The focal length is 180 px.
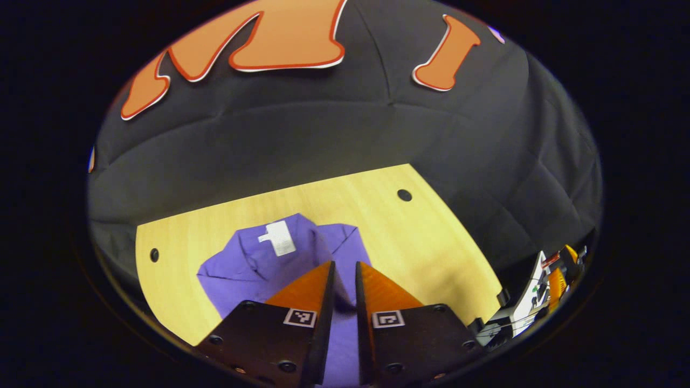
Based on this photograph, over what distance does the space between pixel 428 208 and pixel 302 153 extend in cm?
43.4

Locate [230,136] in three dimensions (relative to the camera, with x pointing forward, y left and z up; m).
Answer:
(0.258, 0.212, 0.131)

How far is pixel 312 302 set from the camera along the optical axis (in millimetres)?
84

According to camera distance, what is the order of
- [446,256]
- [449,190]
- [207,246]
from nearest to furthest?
[207,246] < [446,256] < [449,190]

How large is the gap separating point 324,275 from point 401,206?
17.39 inches

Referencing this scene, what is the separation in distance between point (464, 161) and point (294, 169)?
1.915 feet

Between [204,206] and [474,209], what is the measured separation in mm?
1097

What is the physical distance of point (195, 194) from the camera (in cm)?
34.9

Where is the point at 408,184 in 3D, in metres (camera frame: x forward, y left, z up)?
(0.587, -0.237, 0.055)

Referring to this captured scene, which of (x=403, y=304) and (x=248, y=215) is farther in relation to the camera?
(x=248, y=215)

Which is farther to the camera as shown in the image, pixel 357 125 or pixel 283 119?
pixel 357 125

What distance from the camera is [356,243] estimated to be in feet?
1.346

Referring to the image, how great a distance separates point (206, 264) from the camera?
1.003 feet

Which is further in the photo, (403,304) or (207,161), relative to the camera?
(207,161)

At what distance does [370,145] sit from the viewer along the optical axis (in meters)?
0.457

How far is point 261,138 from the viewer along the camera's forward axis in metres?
0.298

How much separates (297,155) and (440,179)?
1.926ft

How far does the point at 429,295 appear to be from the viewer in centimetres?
33.5

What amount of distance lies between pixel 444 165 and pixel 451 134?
149 mm

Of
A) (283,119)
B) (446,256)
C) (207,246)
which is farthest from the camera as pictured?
(446,256)

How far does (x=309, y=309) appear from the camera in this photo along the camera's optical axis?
2.98 inches

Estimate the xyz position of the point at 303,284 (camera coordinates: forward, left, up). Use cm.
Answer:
(10.6, 2.8, -7.0)

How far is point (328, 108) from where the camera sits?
29.1cm
